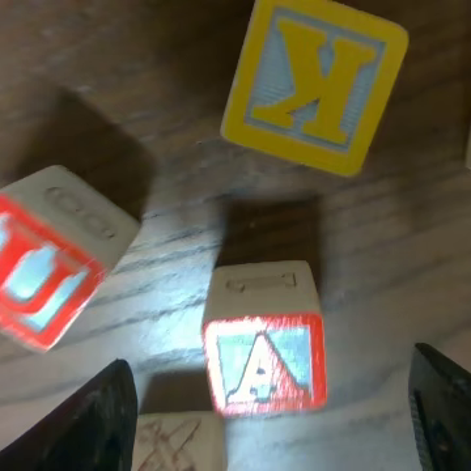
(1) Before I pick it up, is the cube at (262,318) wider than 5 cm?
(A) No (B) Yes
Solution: A
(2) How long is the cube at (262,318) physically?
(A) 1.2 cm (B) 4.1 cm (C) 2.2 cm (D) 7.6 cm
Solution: B
